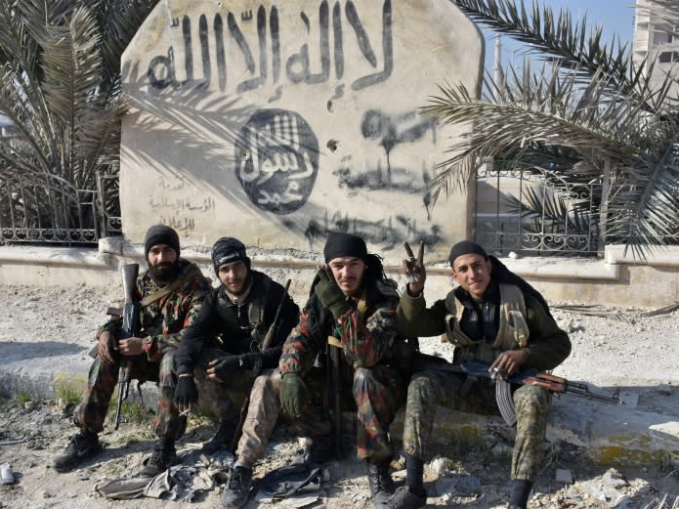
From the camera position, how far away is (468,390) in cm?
289

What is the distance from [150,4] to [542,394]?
22.0 feet

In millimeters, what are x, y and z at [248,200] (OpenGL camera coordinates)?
(-847, 500, -6083)

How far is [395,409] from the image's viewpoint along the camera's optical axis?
2882 mm

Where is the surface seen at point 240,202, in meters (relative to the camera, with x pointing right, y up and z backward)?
(-0.92, 0.48, -6.11)

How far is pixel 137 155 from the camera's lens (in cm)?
636

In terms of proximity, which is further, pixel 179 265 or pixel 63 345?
pixel 63 345

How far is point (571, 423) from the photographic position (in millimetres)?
2977

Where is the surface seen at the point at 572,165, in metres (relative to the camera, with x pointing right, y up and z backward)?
(2.17, 0.83, -6.12)

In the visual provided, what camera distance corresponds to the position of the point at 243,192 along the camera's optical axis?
6.09 metres

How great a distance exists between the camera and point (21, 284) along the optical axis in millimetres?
6895

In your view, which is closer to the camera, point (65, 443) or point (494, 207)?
point (65, 443)

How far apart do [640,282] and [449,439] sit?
9.52 feet

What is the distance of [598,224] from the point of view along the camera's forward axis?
5.69 metres

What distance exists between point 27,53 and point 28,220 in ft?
6.10

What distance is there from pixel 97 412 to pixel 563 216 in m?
4.66

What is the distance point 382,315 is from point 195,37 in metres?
4.12

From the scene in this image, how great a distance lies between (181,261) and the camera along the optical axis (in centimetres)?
355

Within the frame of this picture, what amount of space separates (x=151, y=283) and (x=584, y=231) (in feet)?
13.9

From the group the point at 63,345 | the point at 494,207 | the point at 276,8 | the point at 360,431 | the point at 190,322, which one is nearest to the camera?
the point at 360,431

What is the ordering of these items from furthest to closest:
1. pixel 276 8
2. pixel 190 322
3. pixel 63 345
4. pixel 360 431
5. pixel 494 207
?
pixel 494 207, pixel 276 8, pixel 63 345, pixel 190 322, pixel 360 431

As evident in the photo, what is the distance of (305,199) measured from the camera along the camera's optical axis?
5.91 metres

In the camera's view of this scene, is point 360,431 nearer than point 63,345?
Yes
